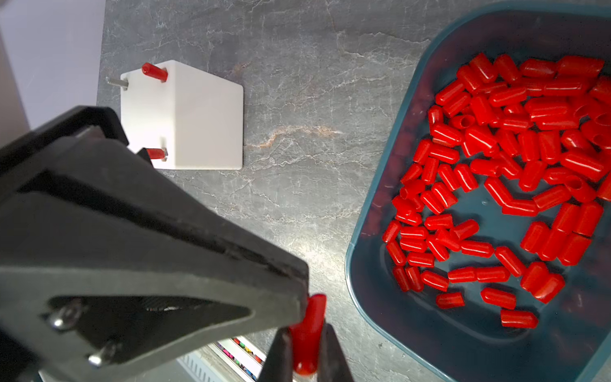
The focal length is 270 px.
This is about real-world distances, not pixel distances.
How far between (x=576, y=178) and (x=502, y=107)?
71 mm

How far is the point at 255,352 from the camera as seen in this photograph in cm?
39.4

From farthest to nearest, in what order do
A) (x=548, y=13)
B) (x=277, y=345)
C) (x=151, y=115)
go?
(x=151, y=115) → (x=548, y=13) → (x=277, y=345)

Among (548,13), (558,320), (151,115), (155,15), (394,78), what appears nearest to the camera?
(548,13)

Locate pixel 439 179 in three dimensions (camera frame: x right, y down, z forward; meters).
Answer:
(0.125, -0.010, 0.258)

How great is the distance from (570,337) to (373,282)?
0.140m

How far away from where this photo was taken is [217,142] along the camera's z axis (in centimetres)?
34.3

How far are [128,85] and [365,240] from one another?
325 mm

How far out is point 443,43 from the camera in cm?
20.1

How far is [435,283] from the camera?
25.7 cm

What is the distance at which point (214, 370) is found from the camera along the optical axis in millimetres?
439

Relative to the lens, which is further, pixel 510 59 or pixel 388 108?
pixel 388 108

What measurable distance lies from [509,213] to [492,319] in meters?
0.087

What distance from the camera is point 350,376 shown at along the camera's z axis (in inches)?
2.92

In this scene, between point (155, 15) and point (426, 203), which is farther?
point (155, 15)

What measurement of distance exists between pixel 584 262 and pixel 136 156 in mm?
295

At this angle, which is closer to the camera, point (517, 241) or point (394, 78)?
point (517, 241)

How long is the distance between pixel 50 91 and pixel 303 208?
1.994 ft

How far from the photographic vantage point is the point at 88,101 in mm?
611

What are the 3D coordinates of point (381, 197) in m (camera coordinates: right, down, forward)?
(0.067, 0.005, 0.243)

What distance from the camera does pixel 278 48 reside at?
34.4cm

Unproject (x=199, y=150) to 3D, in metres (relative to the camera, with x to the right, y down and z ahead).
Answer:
(-0.126, -0.045, 0.322)

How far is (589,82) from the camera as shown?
19.7 centimetres
